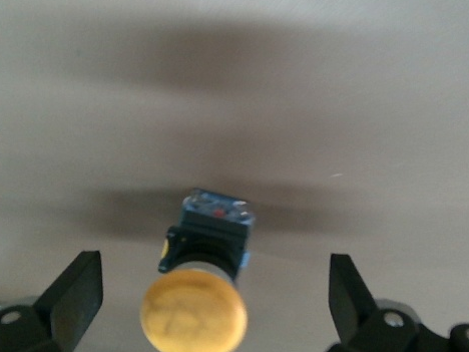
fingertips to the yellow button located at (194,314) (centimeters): 2.9
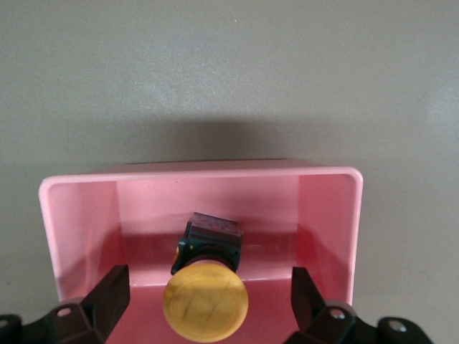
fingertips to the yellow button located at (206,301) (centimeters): 4.4
